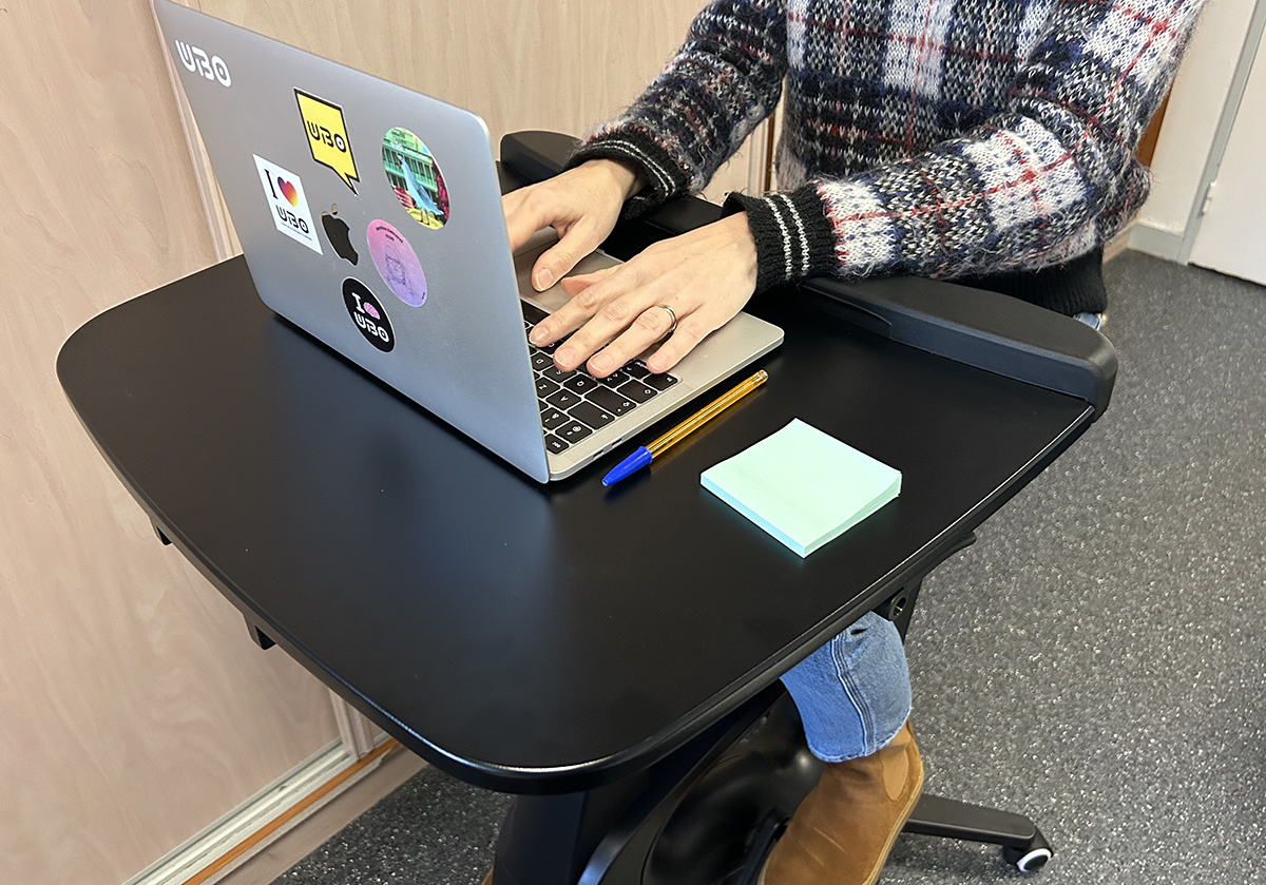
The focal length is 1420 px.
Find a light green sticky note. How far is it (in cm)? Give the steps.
Location: (804, 486)
Edges: (701, 479), (900, 488)
Apparent size = sqrt((900 - 701)^2 + (488 - 479)^2) = 199 px
True size: about 10.5 cm
Distance from the camera = focal length * true size / apparent size = 1420 * 10.5 / 199 = 74.9 cm
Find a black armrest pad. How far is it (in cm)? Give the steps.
Location: (901, 299)
Edges: (501, 147), (1114, 380)
Apparent size = sqrt((1114 - 501)^2 + (380 - 147)^2) = 656 px
True size: about 39.2 cm
Distance from the camera = focal length * true size / apparent size = 1420 * 39.2 / 656 = 84.9 cm
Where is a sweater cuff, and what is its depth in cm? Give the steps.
Location: (645, 164)
Edges: (591, 138), (682, 194)
Apparent size = sqrt((682 - 591)^2 + (194 - 138)^2) = 107 px
True size: about 7.5 cm
Distance from the camera = focal length * true size / apparent size = 1420 * 7.5 / 107 = 99.5 cm
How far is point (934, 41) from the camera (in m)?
0.999
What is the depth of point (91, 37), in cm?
100.9
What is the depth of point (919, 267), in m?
0.892
